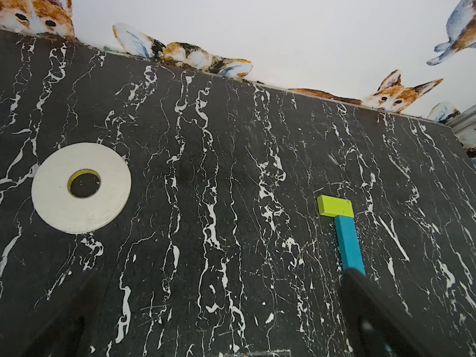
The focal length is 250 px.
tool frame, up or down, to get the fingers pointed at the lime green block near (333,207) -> down
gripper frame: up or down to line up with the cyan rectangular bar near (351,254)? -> down
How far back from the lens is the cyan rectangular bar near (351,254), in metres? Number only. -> 0.39
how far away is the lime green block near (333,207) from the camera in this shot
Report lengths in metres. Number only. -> 0.43
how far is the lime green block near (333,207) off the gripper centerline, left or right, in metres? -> 0.19 to the right
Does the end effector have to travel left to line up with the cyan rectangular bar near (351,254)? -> No
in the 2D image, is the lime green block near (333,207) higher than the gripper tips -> Yes
